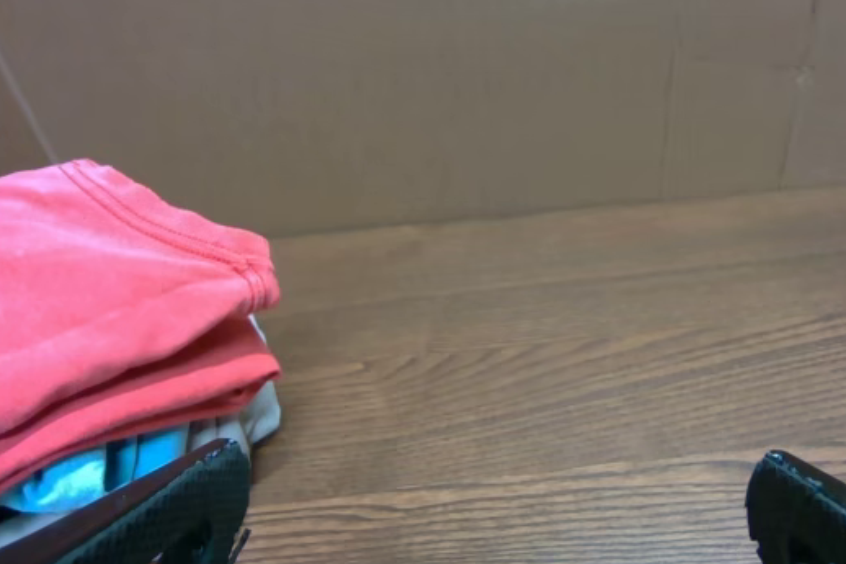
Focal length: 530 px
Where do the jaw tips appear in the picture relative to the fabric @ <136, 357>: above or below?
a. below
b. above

a

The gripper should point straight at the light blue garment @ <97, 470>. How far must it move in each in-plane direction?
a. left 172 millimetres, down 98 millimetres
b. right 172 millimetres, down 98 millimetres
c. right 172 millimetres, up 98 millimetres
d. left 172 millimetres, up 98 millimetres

a

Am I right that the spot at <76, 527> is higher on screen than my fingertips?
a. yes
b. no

b

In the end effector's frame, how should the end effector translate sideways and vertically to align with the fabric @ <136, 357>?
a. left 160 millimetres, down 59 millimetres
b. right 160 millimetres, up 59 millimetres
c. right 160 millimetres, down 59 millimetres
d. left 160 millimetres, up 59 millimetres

a

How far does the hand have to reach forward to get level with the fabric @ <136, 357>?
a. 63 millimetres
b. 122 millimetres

b

